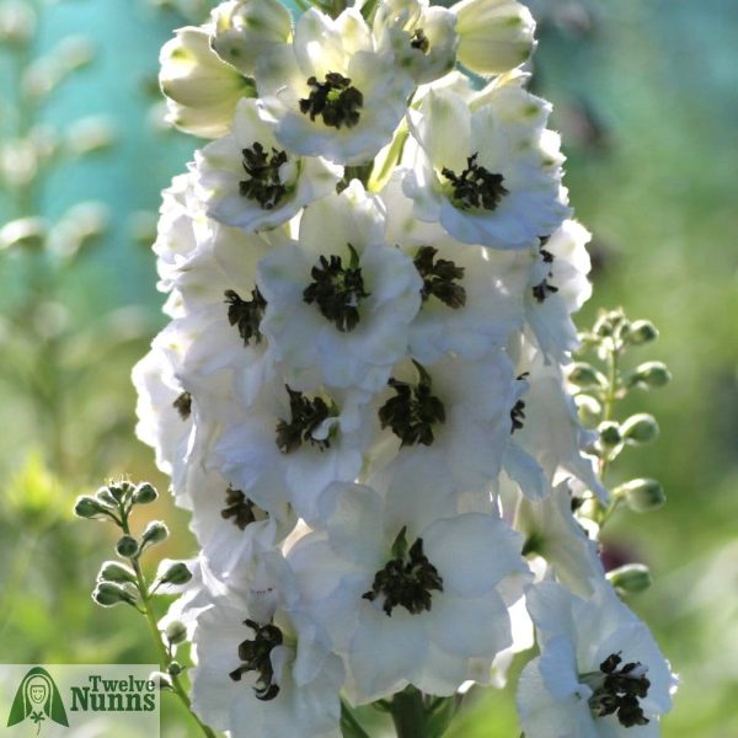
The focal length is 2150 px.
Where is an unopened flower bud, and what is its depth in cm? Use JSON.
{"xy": [199, 84], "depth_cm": 55.0}
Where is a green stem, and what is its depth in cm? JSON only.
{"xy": [158, 635], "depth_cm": 54.4}
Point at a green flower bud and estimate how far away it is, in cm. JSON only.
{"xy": [650, 375], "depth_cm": 61.3}
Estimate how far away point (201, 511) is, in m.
0.559
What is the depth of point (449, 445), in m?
0.531
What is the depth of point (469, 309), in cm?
53.1
